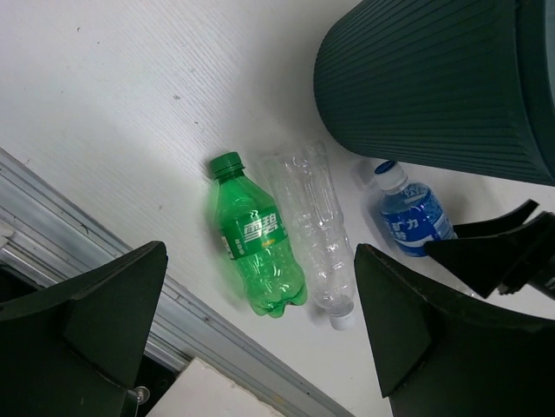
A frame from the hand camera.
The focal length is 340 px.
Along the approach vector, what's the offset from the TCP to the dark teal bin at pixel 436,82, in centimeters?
11.0 cm.
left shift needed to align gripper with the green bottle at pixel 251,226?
Yes.
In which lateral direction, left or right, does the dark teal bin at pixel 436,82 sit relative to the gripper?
Right.
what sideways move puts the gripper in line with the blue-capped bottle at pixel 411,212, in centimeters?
16.1 cm to the right.
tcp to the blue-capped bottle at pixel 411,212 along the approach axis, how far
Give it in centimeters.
16.0 cm.
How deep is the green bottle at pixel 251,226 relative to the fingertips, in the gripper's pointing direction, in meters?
0.103 m.
